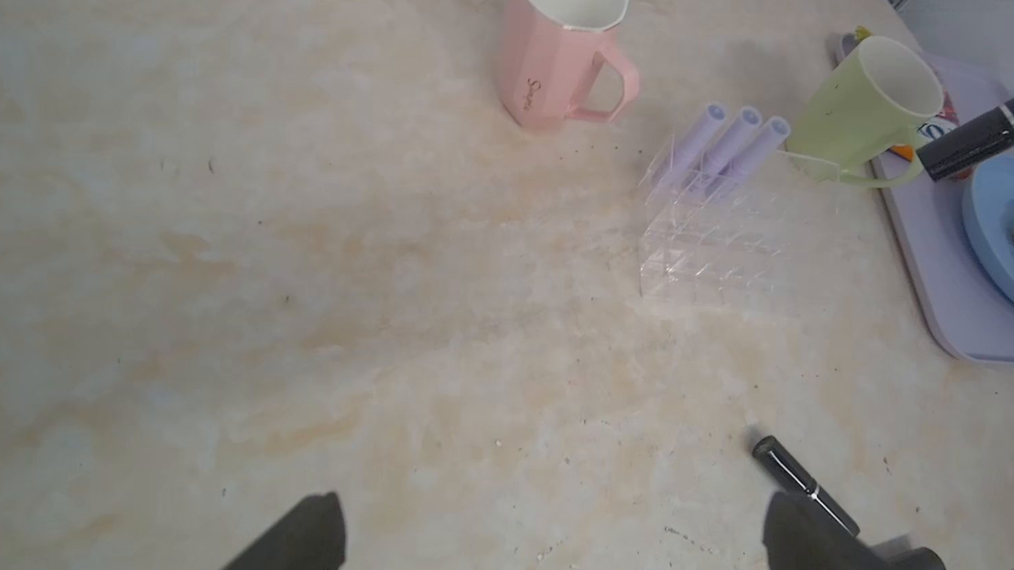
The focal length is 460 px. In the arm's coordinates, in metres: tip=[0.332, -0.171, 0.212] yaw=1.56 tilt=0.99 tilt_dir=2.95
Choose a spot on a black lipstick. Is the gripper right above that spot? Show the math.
Black lipstick: pixel (988, 138)
Going straight down, the gripper lands at: (452, 510)
Offset right in the picture ≈ 0.226 m
Offset up in the picture ≈ 0.149 m
Picture right, in the arm's axes = (cos(yaw), sin(yaw)) = (cos(1.56), sin(1.56)) = (0.011, 1.000)
Picture up, in the arm's axes = (-sin(yaw), cos(yaw)) = (-1.000, 0.011)
Move = offset right × picture right + offset up × picture up = 0.226 × (0.011, 1.000) + 0.149 × (-1.000, 0.011) = (-0.147, 0.228) m
New position = tip + move = (0.332, -0.171) + (-0.147, 0.228) = (0.185, 0.057) m
Distance to move = √((-0.147)² + 0.228²) = 0.271 m
Lined up (within 0.02 m)? 0.271 ≥ 0.02, so no
